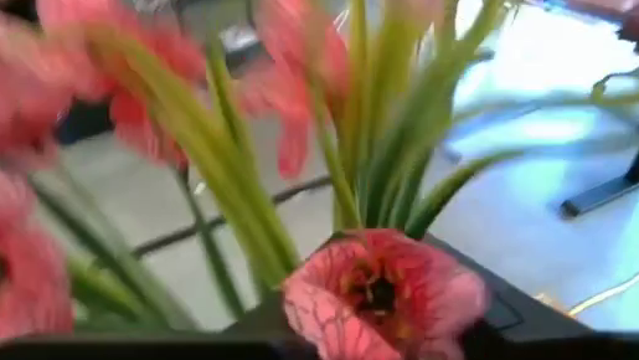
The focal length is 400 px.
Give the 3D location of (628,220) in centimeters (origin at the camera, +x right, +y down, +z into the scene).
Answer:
(118.2, 15.4, 146.4)

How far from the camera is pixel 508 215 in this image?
157.6 centimetres

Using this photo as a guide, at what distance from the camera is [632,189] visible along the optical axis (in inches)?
61.77

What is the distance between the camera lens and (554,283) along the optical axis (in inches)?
52.04

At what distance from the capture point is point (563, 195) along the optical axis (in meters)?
1.608

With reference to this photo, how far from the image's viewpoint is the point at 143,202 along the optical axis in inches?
76.06

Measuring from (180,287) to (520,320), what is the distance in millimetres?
1598

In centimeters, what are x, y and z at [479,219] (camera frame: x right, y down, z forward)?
(64.5, 15.7, 158.9)

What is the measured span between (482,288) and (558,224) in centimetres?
169.8

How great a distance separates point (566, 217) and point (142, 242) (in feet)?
5.650

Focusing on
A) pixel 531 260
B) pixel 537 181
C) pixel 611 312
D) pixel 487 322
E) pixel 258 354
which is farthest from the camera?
pixel 537 181

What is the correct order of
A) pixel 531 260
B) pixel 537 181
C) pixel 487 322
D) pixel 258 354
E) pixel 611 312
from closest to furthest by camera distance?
pixel 258 354
pixel 487 322
pixel 611 312
pixel 531 260
pixel 537 181

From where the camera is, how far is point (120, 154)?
2.291 m

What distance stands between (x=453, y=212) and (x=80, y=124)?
7.045 feet

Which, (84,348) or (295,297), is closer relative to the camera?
(84,348)

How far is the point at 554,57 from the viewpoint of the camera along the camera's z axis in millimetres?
2399

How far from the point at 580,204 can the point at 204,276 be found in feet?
4.894

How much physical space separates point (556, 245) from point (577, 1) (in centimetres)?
82.7

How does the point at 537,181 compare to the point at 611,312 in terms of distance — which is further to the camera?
the point at 537,181

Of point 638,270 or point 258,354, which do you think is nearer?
point 258,354

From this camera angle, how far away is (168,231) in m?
1.752

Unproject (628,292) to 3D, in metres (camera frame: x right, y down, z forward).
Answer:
(1.014, 0.369, 1.255)

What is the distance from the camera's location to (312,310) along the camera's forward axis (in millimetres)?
64
